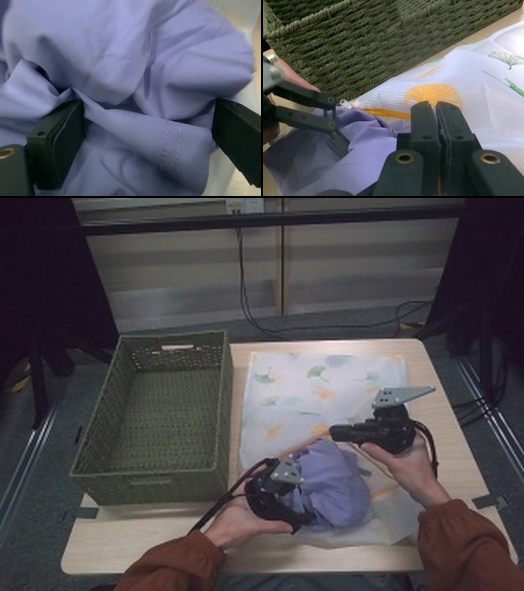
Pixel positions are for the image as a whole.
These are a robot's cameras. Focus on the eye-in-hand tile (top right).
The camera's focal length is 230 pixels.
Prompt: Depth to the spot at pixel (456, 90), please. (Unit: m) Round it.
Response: 0.25 m

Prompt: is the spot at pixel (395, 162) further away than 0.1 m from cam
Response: Nope

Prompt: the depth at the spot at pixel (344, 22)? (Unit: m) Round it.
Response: 0.27 m

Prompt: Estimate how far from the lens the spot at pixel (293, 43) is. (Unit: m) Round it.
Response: 0.26 m

